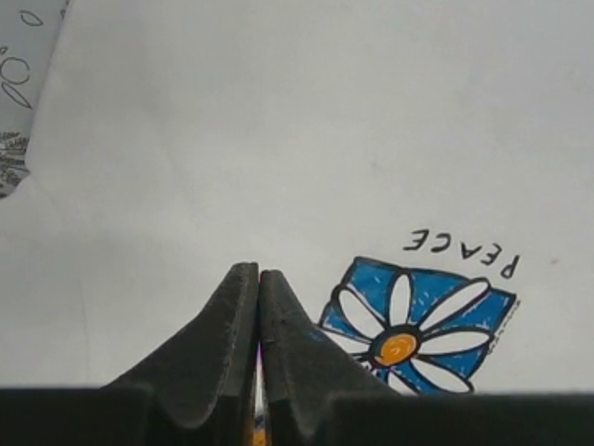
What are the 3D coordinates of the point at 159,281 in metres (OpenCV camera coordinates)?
(-0.048, 0.020, 0.221)

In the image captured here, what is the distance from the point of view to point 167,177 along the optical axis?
20.4 centimetres

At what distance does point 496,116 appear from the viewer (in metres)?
0.216

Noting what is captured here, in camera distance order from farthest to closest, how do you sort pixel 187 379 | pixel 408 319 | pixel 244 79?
pixel 408 319
pixel 244 79
pixel 187 379

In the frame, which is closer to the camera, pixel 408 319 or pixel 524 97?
pixel 524 97

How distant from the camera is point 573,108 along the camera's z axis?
0.723ft

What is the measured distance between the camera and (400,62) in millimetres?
201

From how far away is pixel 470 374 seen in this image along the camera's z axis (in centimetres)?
26.9

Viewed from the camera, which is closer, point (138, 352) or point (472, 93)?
point (472, 93)

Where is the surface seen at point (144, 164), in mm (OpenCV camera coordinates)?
(-48, -19, 200)

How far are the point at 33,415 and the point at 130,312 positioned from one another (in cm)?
19.7

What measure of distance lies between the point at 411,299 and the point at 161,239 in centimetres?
9.7

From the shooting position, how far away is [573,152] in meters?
0.228

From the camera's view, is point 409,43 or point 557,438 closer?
point 557,438

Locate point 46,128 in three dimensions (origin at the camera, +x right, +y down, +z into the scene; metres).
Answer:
(-0.075, -0.029, 0.189)

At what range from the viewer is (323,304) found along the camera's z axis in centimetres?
23.8

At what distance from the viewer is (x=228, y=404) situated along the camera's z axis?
74 millimetres

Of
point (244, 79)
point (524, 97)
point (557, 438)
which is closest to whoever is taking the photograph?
point (557, 438)

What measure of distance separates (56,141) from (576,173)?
17.8 centimetres

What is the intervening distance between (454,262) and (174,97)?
0.119 meters

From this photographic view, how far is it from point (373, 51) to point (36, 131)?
105 mm

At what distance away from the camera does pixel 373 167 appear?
0.216 m

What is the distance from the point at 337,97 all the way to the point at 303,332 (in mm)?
115
